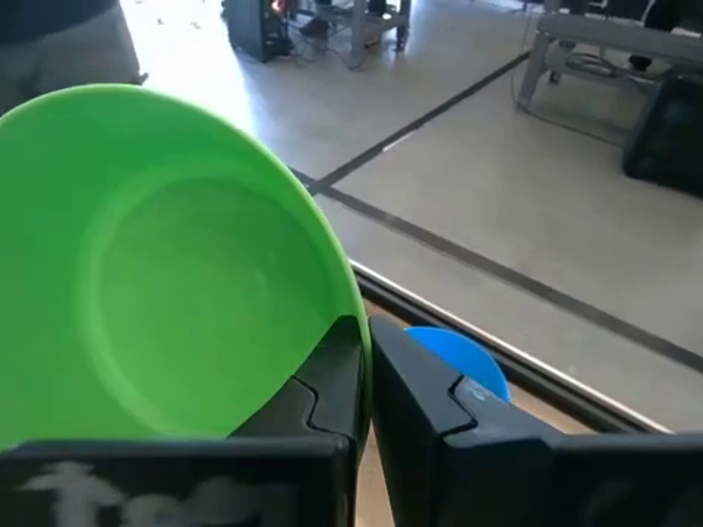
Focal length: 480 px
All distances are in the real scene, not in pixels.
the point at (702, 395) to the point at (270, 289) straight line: 1.784 m
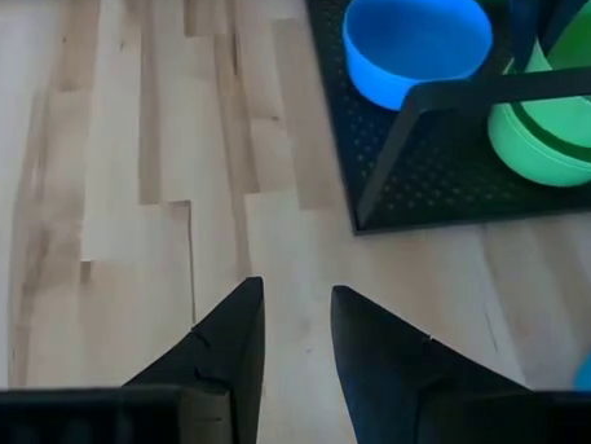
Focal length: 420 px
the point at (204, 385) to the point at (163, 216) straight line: 0.289 m
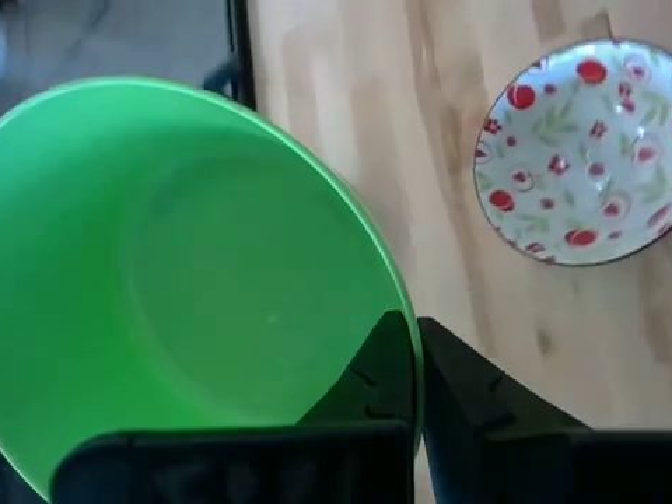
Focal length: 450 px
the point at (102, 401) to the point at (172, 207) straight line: 0.064 m
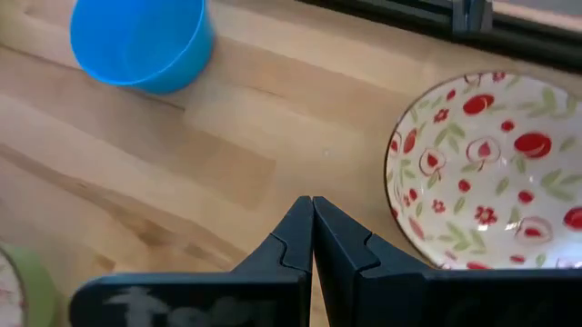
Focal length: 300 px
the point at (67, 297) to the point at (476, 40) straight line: 0.392 m
